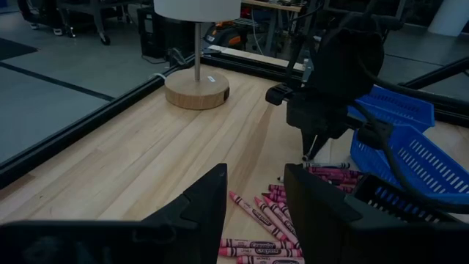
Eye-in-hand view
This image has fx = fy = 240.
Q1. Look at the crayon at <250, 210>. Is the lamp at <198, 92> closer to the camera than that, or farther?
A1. Farther.

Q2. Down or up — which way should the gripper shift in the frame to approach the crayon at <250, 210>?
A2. Down.

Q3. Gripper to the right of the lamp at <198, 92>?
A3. Yes.

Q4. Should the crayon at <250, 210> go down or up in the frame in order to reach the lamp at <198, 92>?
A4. Up.

